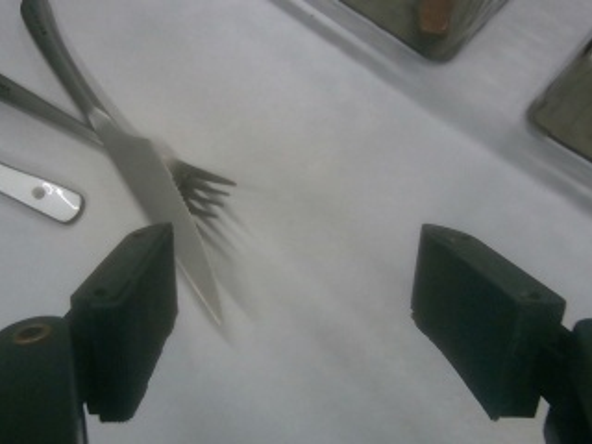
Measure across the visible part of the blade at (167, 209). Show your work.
Actual size ≈ 9.5 cm
Endpoints: (116, 128), (216, 284)
Size in the image = sqrt((216 - 116)^2 + (284 - 128)^2) = 185 px
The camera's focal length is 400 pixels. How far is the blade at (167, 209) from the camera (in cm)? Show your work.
Depth = focal length * actual size / size in the image = 400 * 9.5 / 185 = 20.5 cm
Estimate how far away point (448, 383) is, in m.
0.164
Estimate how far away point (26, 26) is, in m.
0.241
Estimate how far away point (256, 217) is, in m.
0.193
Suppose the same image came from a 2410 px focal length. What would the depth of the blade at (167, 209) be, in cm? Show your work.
Depth = focal length * actual size / size in the image = 2410 * 9.5 / 185 = 123.8 cm
